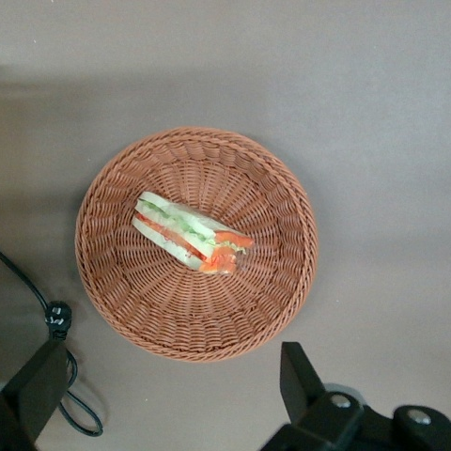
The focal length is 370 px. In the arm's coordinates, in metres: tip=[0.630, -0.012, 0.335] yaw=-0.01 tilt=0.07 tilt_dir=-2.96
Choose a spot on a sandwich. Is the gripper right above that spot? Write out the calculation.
Sandwich: at (187, 236)
Where the gripper would land: (204, 246)
Error right in the image ≈ -0.019 m
Error up in the image ≈ 0.006 m
Image right, in the arm's axes = (cos(yaw), sin(yaw)) = (cos(-0.01), sin(-0.01)) = (1.000, -0.010)
Image up, in the arm's axes = (-sin(yaw), cos(yaw)) = (0.010, 1.000)
Move = error right × image right + error up × image up = -0.019 × (1.000, -0.010) + 0.006 × (0.010, 1.000) = (-0.019, 0.006) m
Target = tip + move = (0.630, -0.012) + (-0.019, 0.006) = (0.611, -0.006) m
Distance to move = √((-0.019)² + 0.006²) = 0.01992 m
Lined up (within 0.02 m)? 0.01992 < 0.02, so yes
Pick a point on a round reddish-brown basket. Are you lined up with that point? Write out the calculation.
Round reddish-brown basket: at (93, 272)
Where the gripper would land: (204, 246)
Error right in the image ≈ -0.146 m
Error up in the image ≈ -0.054 m
Image right, in the arm's axes = (cos(yaw), sin(yaw)) = (cos(-0.01), sin(-0.01)) = (1.000, -0.010)
Image up, in the arm's axes = (-sin(yaw), cos(yaw)) = (0.010, 1.000)
Move = error right × image right + error up × image up = -0.146 × (1.000, -0.010) + (-0.054) × (0.010, 1.000) = (-0.147, -0.053) m
Target = tip + move = (0.630, -0.012) + (-0.147, -0.053) = (0.483, -0.065) m
Distance to move = √((-0.147)² + (-0.053)²) = 0.156 m
Lined up (within 0.02 m)? 0.156 ≥ 0.02, so no
